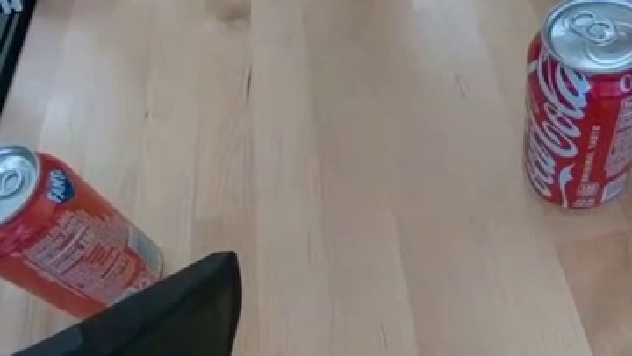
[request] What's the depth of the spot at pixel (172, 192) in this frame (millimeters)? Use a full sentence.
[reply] Seen from the camera, the spot at pixel (172, 192) lies at a depth of 439 millimeters.
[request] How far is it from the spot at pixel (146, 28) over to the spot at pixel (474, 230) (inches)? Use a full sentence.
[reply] The segment joining the spot at pixel (146, 28) and the spot at pixel (474, 230) has a length of 14.7 inches.
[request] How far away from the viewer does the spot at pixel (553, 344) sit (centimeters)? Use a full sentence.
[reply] The spot at pixel (553, 344) appears at a camera distance of 30.0 centimeters.
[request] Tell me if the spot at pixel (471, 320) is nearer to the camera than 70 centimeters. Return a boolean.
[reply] true
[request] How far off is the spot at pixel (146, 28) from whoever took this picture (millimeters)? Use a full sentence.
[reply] The spot at pixel (146, 28) is at a depth of 562 millimeters.
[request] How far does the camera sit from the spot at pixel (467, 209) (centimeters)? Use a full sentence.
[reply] The distance between the lens and the spot at pixel (467, 209) is 36.1 centimeters.
